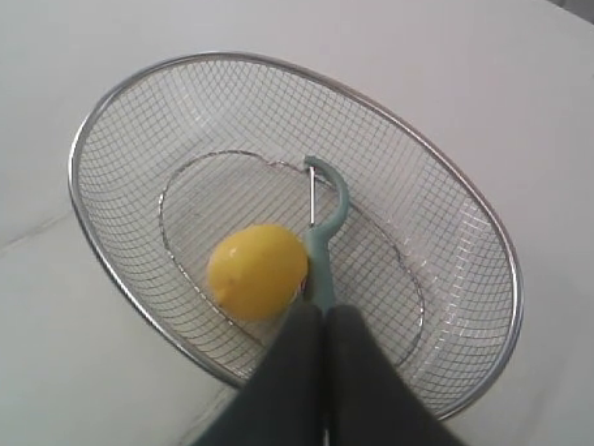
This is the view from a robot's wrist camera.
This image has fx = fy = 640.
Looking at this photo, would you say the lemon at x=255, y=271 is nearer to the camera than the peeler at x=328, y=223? Yes
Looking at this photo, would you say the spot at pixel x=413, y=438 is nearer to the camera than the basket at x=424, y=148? Yes
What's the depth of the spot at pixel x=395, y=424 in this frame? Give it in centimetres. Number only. 8
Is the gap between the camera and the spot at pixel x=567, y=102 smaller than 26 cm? No
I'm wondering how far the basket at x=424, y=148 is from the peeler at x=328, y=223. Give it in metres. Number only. 0.09
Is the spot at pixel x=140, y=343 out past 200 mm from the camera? Yes
